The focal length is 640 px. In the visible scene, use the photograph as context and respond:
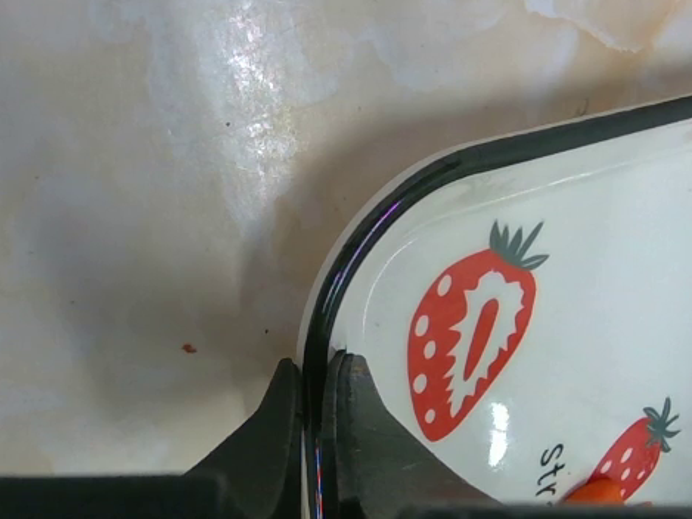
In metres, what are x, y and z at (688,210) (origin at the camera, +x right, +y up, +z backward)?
(0.115, 0.016, -0.218)

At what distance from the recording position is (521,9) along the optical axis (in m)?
0.15

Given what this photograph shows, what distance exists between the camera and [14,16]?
0.10 m

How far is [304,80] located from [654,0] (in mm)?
108

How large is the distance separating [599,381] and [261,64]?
17.1 centimetres

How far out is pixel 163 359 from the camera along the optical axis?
136 millimetres

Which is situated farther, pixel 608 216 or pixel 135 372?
pixel 608 216

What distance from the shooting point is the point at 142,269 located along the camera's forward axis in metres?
0.13

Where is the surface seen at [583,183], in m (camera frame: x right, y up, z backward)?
(0.067, 0.021, -0.184)

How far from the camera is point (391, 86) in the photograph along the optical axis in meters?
0.14

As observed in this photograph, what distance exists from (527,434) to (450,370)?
0.05 metres

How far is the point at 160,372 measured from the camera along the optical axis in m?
0.14

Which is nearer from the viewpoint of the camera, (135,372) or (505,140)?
(135,372)

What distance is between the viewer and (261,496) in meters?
0.07

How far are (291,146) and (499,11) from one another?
60 mm

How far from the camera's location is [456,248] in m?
0.17

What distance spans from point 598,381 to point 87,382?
177 millimetres

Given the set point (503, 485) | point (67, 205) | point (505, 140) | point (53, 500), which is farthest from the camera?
point (503, 485)

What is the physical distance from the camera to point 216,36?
0.12 metres

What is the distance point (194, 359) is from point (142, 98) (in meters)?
0.06

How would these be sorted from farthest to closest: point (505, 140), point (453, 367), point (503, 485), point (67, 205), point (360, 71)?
point (503, 485)
point (453, 367)
point (505, 140)
point (360, 71)
point (67, 205)

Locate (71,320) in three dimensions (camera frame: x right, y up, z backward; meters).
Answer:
(-0.054, -0.012, -0.123)
